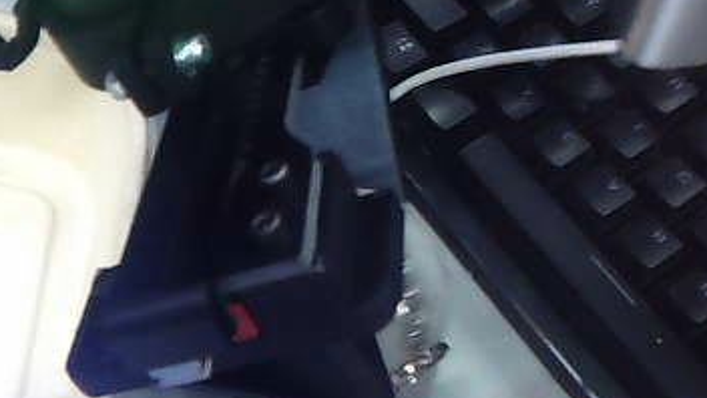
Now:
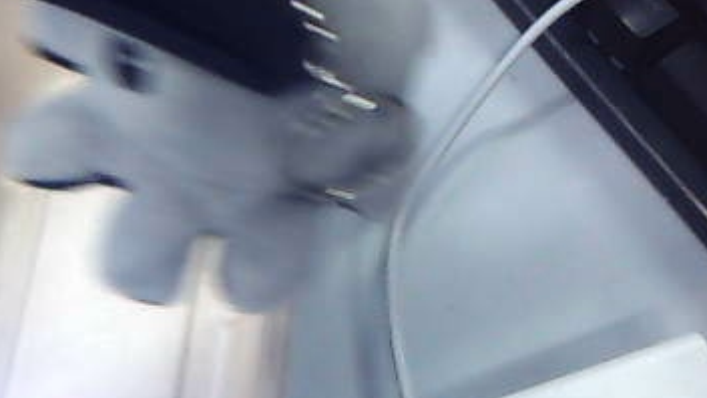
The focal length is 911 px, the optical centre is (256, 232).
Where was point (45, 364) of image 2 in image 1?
out of view
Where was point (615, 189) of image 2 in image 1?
[427, 266]
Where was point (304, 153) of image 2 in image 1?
moved
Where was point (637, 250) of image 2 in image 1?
[446, 322]
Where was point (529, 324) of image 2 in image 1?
hidden
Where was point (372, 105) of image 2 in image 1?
moved
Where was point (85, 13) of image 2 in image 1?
moved
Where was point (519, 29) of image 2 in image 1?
hidden
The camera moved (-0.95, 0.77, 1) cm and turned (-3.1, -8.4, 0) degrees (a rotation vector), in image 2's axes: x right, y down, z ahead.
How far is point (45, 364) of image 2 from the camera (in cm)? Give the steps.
Same point in image 1: out of view, so can't triangulate
Depth: about 26.0 cm
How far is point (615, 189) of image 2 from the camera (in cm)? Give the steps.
Same point in image 1: (427, 266)
Lens distortion: small
Corrected for the turn = (427, 266) rotated by (3.1, 8.4, 0) degrees = (570, 217)
Shift in x = 570 - 615 = -45 px
Pixels from centre = 570 - 256 = 314 px
Depth = (focal length * move right - pixels from centre * move ahead) / shift = (911 * (-0.95) - 314 * 1) / (-45) = (-865.45 - 314) / (-45) = -1179.45 / (-45) = 26.2 cm
